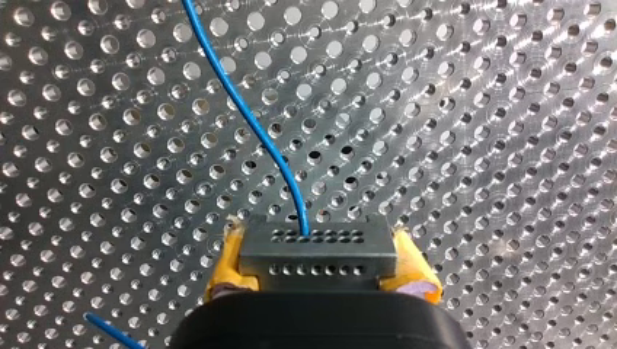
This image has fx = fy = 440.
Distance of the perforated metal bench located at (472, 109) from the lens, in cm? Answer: approx. 25.7 centimeters
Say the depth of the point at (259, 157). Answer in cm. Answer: approx. 26.5 centimeters
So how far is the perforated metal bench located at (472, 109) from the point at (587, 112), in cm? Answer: approx. 6.9 centimeters
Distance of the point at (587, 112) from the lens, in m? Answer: approx. 0.260 meters
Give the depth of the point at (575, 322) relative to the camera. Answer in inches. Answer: approx. 12.5 inches
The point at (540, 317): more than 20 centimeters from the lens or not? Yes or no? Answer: yes
